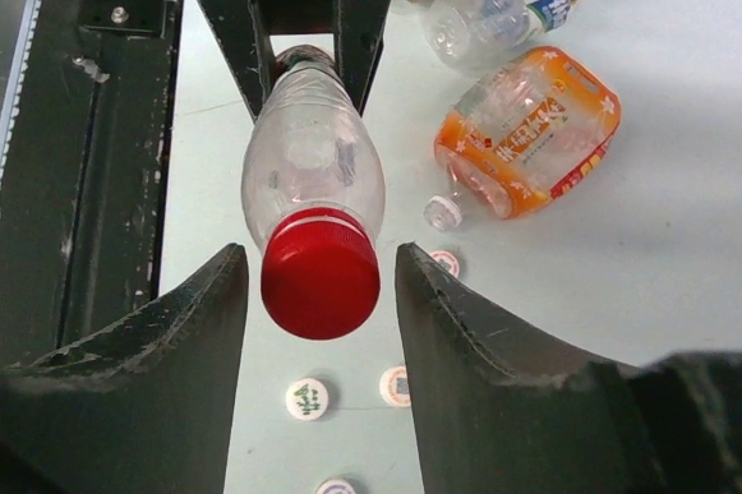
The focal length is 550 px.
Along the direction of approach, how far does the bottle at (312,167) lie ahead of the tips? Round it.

Approximately 0.02 metres.

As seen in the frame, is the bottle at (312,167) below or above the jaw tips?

Above.

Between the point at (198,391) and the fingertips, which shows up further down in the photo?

The point at (198,391).

